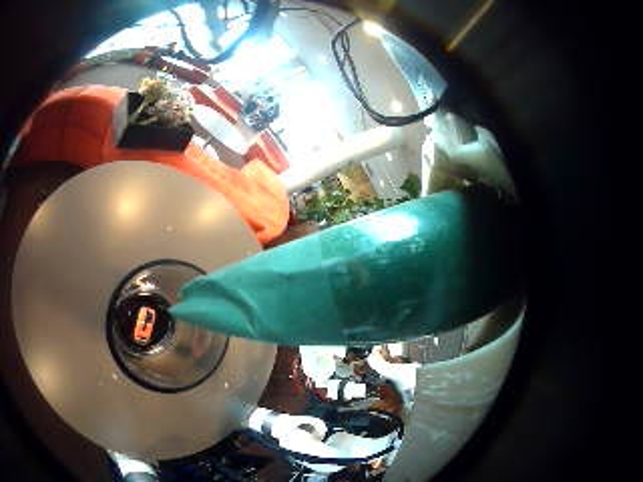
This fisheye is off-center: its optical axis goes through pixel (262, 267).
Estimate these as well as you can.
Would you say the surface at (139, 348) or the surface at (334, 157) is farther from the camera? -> surface at (334, 157)
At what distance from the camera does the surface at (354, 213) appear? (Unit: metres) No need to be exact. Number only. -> 2.1
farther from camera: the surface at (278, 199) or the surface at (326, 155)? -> surface at (326, 155)
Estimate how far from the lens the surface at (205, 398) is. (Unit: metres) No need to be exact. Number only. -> 0.3
